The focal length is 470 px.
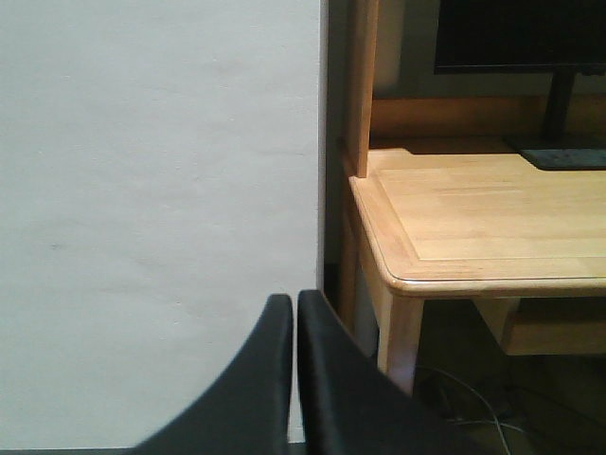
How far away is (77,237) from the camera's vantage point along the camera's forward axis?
2.655 feet

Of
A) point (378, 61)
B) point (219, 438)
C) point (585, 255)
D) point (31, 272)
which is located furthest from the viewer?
point (378, 61)

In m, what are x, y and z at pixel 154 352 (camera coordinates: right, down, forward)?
(-0.269, 0.282, 0.918)

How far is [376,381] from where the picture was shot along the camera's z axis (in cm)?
7.8

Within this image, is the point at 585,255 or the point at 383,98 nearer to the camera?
the point at 585,255

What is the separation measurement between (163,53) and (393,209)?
401 mm

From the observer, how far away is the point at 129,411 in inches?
38.66

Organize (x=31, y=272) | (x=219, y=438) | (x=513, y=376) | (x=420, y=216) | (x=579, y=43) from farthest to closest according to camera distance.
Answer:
(x=513, y=376), (x=31, y=272), (x=579, y=43), (x=420, y=216), (x=219, y=438)

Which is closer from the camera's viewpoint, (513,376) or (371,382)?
(371,382)

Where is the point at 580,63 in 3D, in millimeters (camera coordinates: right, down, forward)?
(471, -235, 775)

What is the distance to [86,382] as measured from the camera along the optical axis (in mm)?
945

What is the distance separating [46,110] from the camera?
714mm

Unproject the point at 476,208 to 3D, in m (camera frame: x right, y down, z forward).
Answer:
(0.259, 0.001, 0.664)

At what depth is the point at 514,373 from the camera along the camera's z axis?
1.345 m

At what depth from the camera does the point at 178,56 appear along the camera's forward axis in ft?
2.248

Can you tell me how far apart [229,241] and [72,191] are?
10.58 inches

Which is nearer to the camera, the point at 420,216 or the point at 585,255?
the point at 585,255

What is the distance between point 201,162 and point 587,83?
2.632 ft

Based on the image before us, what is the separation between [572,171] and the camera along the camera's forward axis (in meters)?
0.784

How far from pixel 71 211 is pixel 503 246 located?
26.05 inches

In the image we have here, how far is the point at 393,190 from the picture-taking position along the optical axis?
72.7 centimetres

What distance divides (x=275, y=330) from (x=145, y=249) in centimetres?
77.1

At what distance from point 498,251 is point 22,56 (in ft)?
2.290
